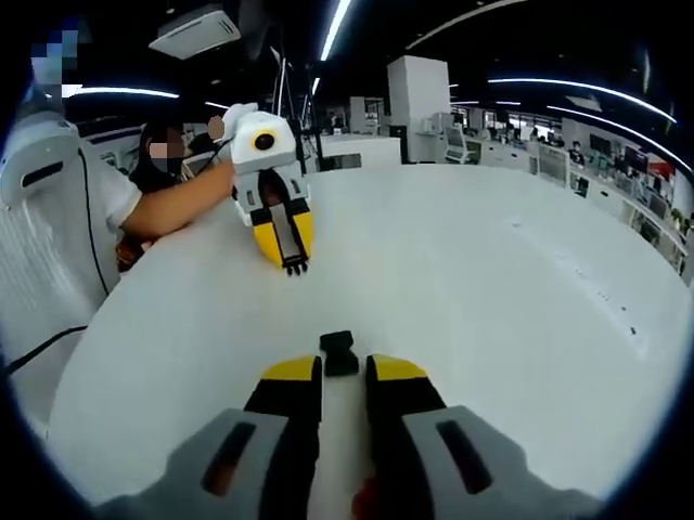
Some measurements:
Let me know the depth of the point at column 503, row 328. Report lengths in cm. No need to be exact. 13 cm.
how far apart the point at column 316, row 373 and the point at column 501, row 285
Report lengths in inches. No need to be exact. 7 in.
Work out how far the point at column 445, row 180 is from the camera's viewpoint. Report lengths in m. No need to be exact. 0.48 m.
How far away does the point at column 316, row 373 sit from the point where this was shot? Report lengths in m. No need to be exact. 0.10 m.
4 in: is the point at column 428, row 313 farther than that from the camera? Yep.
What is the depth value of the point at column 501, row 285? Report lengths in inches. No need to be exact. 7 in.
